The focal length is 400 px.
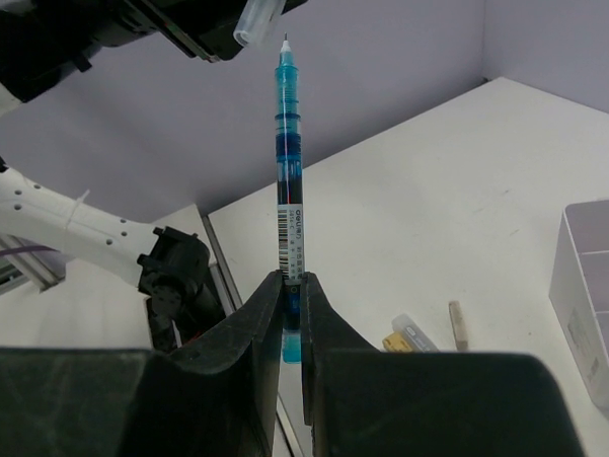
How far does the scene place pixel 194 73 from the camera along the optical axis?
0.671 m

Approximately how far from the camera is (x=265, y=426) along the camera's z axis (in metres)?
0.081

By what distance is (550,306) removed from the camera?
0.453 meters

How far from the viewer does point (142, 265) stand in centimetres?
45.8

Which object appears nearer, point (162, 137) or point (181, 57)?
point (181, 57)

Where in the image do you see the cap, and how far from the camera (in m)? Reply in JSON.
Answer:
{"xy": [259, 17], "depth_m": 0.170}

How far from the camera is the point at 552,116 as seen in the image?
0.711 metres

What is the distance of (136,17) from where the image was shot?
255mm

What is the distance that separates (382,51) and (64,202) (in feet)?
2.058

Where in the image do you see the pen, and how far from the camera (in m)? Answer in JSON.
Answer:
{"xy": [290, 173], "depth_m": 0.151}

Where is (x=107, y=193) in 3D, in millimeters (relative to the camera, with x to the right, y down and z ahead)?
(-361, -65, 729)

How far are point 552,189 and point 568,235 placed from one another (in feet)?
0.827

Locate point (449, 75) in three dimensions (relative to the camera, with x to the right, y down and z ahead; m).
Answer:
(0.321, -0.339, 0.876)

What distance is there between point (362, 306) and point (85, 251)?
0.346 meters

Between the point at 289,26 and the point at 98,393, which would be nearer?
the point at 98,393

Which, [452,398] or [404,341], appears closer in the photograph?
[452,398]

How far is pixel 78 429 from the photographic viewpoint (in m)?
0.030

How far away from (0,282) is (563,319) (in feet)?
3.192

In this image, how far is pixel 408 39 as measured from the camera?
0.790 m
